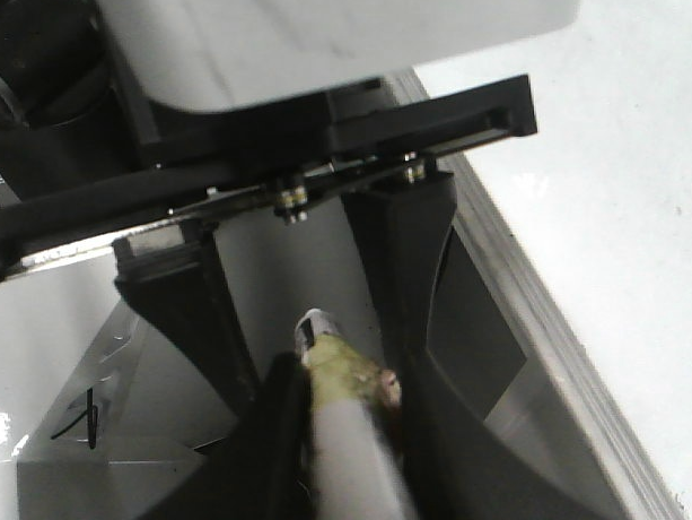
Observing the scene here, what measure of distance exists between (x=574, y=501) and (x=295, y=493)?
33mm

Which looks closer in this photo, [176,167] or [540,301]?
[176,167]

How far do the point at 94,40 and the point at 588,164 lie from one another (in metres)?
0.292

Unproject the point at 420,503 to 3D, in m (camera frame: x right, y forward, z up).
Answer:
(0.009, 0.067, -0.029)

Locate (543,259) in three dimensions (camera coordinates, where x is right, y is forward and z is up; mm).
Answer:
(95, 266, 0)

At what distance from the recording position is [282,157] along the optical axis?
134mm

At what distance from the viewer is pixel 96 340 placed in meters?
0.415

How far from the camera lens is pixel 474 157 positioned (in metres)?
0.303

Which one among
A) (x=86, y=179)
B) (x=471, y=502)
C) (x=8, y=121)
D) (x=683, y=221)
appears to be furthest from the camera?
(x=86, y=179)

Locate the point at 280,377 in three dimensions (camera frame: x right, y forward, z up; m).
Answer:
(-0.012, 0.101, -0.021)

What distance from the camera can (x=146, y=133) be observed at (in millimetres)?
128

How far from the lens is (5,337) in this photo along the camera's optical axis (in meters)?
0.408

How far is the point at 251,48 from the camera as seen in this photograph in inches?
2.55

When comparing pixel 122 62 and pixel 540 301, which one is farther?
pixel 540 301

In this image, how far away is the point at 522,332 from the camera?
265mm

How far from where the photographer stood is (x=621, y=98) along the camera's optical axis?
0.257m

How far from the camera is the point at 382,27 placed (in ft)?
0.228

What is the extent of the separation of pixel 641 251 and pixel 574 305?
0.037m

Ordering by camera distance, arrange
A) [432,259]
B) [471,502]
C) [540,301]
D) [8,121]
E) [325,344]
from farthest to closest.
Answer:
[8,121]
[540,301]
[432,259]
[325,344]
[471,502]

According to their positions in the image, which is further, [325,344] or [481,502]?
[325,344]

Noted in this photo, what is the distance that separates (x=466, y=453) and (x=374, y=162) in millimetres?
100

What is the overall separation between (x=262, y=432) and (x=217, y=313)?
0.221 ft

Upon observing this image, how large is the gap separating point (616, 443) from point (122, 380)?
390mm
